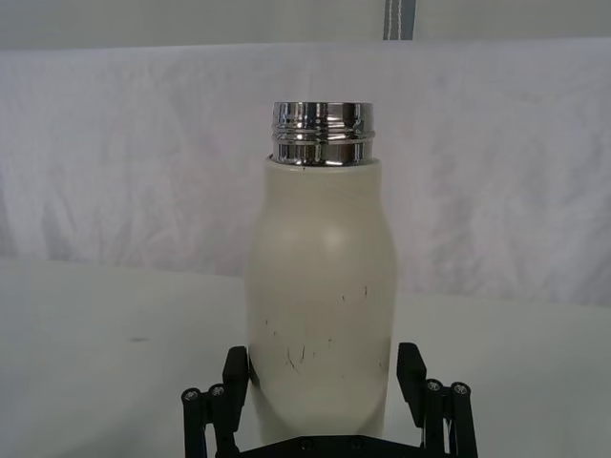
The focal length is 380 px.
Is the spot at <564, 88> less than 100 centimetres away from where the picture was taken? yes
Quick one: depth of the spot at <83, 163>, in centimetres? That's 58.2 centimetres.
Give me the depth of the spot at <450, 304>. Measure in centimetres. 44.7 centimetres from the camera.
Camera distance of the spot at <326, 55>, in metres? 0.474 metres or so.
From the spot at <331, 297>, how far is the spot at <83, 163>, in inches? 22.8 inches or so.
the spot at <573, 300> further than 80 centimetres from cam no
